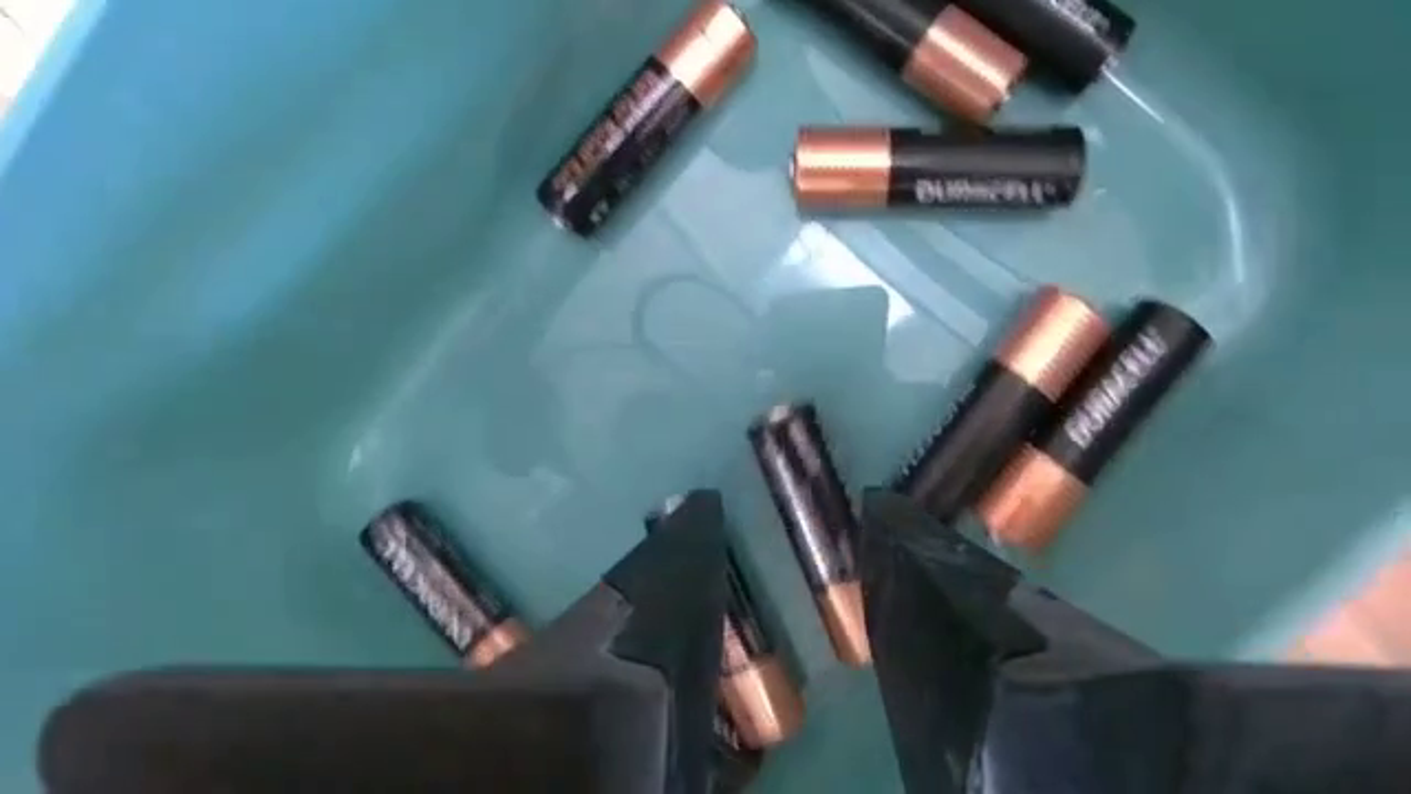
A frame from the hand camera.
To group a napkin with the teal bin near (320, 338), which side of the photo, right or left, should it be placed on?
Left

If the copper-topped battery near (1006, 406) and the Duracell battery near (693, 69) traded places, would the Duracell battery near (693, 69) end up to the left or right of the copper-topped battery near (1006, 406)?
Right

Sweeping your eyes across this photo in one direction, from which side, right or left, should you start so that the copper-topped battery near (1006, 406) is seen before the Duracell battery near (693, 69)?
Right

